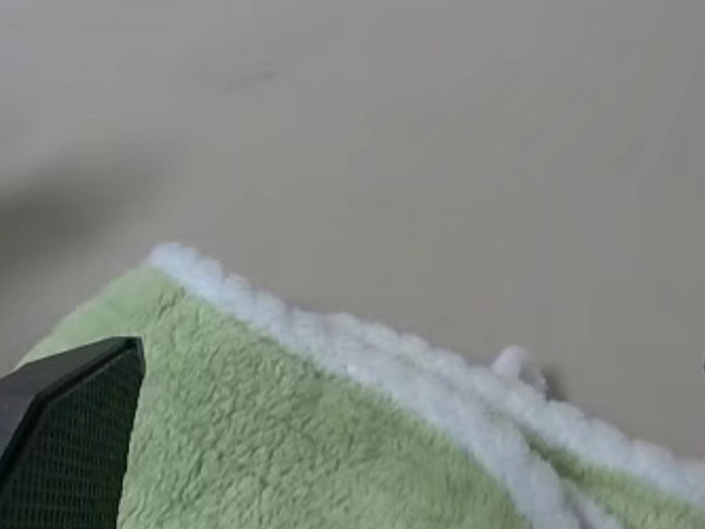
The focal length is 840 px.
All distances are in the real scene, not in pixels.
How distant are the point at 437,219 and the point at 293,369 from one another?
0.231 ft

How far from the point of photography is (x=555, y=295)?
0.692 feet

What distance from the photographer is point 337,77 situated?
0.291 m

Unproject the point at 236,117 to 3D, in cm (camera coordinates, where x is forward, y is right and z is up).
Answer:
(28.1, -3.9, 4.9)

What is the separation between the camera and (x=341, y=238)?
9.17 inches

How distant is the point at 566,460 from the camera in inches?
6.76

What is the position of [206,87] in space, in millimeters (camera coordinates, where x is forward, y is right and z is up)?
(296, -52, 62)

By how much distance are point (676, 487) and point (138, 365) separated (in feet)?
0.363

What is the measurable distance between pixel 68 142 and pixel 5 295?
0.234 ft

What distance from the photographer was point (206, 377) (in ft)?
0.615

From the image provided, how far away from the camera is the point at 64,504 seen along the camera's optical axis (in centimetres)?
7.6

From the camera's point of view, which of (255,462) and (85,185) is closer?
(255,462)

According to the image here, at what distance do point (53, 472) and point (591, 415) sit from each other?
0.133 m

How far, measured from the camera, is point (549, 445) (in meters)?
0.175

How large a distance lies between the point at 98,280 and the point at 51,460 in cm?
16.5

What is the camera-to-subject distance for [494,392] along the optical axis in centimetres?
18.5

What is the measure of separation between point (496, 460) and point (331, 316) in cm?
6.3

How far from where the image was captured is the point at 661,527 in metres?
0.155

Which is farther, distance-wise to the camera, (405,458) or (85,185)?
(85,185)

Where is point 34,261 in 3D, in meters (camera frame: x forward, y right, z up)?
(0.241, -0.092, 0.001)
